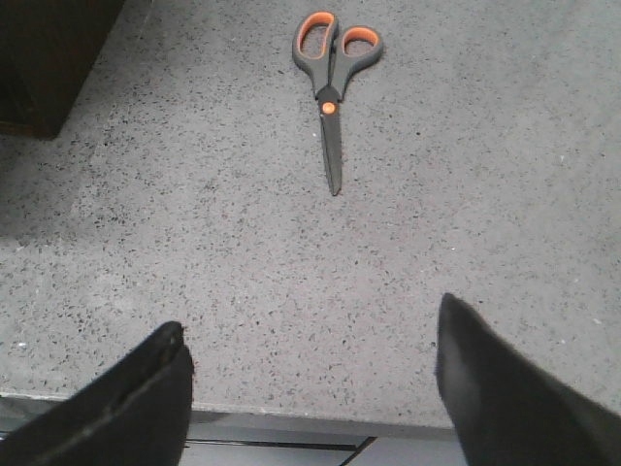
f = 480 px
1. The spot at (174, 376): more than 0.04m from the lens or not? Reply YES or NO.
YES
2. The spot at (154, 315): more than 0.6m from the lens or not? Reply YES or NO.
NO
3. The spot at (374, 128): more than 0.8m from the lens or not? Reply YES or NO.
NO
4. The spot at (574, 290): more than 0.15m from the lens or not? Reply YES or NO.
YES
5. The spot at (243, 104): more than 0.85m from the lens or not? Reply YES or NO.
NO
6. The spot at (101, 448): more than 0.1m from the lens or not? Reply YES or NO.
NO
